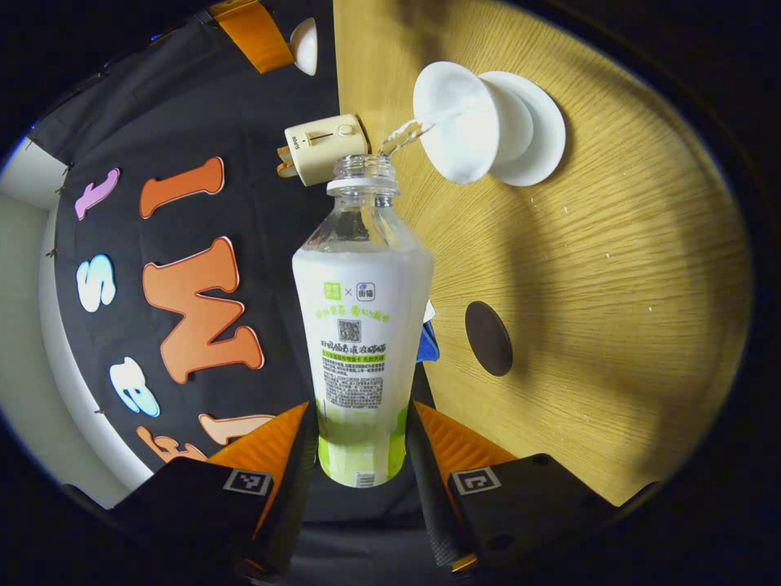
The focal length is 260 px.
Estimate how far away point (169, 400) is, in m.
0.60
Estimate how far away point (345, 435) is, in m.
0.11
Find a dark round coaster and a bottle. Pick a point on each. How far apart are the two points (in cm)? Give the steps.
Dark round coaster: pixel (486, 330), depth ≈ 27.7 cm
Bottle: pixel (364, 263), depth ≈ 8.7 cm
Difference in the image plane ≈ 16.1 cm
Depth difference = 27.7 - 8.7 = 19.0 cm
Straight-line distance = √(difference in the image plane² + depth difference²) = √(16.1² + 19.0²) = 24.9 cm
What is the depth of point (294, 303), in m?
0.61
